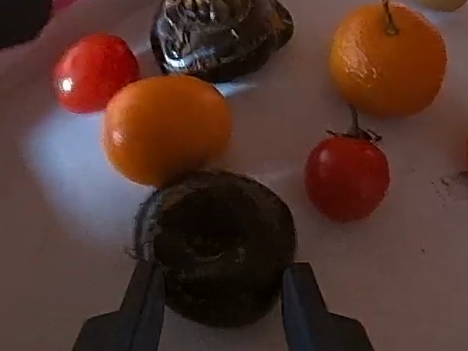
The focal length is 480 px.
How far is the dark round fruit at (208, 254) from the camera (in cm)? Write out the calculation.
Physical span ≈ 4.2 cm
Edges: (183, 315), (241, 175)
Apparent span = sqrt((241 - 183)^2 + (315 - 175)^2) = 152 px
Depth = focal length * physical span / apparent span = 480 * 4.2 / 152 = 13.3 cm
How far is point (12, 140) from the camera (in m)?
0.174
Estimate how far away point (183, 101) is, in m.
0.141
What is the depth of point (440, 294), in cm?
13.8
